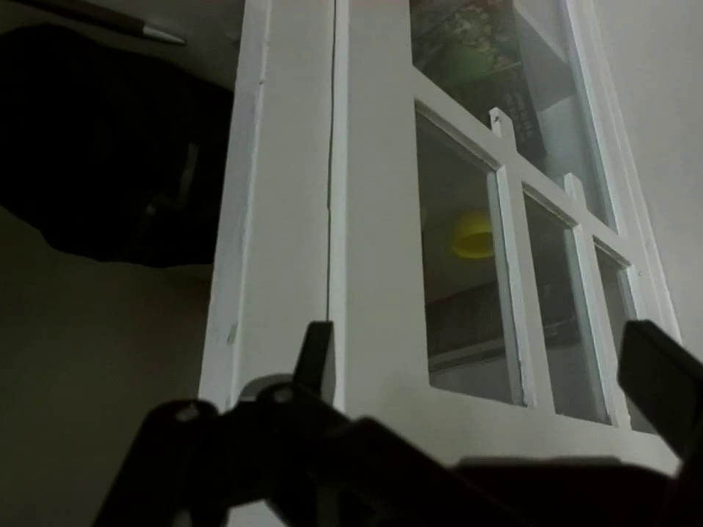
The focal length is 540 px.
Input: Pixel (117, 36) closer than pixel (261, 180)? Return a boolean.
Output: false
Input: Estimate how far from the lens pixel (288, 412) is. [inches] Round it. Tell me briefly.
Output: It's about 4 inches away.
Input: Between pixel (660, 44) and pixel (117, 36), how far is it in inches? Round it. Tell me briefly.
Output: About 26 inches.
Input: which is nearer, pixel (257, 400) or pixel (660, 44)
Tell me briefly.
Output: Pixel (257, 400), by the look of it.
